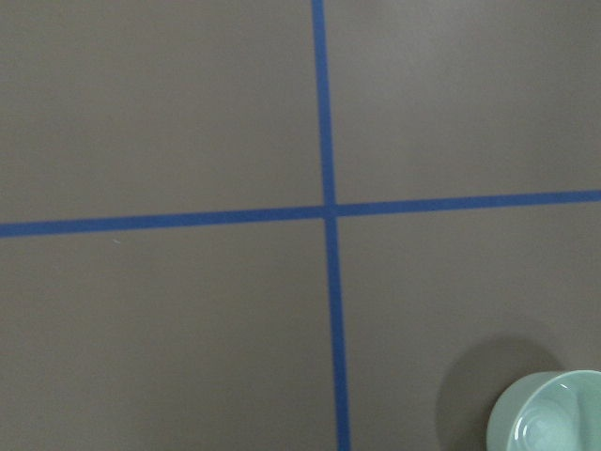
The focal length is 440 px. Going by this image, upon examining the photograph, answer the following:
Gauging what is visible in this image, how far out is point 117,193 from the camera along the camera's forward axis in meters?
0.29

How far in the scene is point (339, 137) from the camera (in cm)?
31.9

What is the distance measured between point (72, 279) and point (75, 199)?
53mm

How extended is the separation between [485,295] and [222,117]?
0.23 meters

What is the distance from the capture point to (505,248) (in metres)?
0.33

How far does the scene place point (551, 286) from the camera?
0.34 meters

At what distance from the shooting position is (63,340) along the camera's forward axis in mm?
283

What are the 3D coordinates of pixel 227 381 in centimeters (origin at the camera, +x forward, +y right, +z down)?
(29.5, -4.9, 10.4)

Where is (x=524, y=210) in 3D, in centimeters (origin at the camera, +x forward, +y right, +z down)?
(33.9, 17.4, -1.3)

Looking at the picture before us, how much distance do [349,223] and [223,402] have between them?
0.499ft

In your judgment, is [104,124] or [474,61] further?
[474,61]

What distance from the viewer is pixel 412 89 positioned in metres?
0.33

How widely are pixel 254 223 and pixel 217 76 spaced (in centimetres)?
10.7

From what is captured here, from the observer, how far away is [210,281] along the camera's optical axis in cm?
29.9

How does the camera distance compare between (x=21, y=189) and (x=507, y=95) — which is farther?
(x=507, y=95)

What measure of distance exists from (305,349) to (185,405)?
8.8 centimetres

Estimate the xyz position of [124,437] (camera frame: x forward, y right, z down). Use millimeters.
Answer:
(285, -115, 137)

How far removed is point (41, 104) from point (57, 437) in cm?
21.8

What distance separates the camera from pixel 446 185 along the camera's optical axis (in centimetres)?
32.8

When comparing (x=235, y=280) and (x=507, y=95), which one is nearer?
(x=235, y=280)

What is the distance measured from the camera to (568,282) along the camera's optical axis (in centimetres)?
34.2
